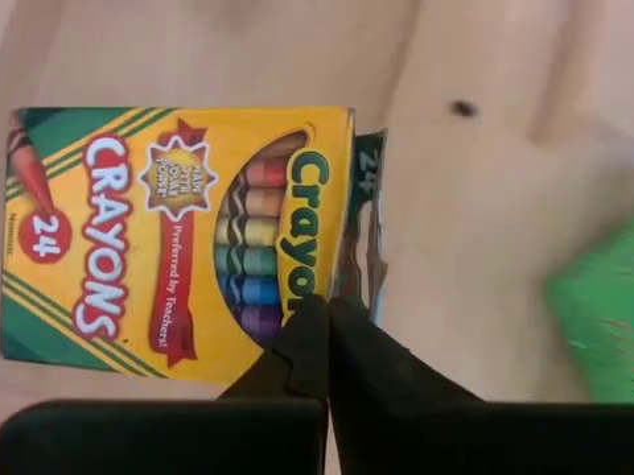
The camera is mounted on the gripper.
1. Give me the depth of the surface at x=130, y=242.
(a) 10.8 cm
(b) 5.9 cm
a
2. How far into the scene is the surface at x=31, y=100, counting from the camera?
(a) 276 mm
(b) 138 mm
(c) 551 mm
b
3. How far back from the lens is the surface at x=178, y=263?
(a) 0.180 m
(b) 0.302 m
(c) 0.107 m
c
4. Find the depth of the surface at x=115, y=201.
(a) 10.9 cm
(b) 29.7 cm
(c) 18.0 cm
a
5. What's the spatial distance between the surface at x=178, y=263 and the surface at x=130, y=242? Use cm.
1.4 cm
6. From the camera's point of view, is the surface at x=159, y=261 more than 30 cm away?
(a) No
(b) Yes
a
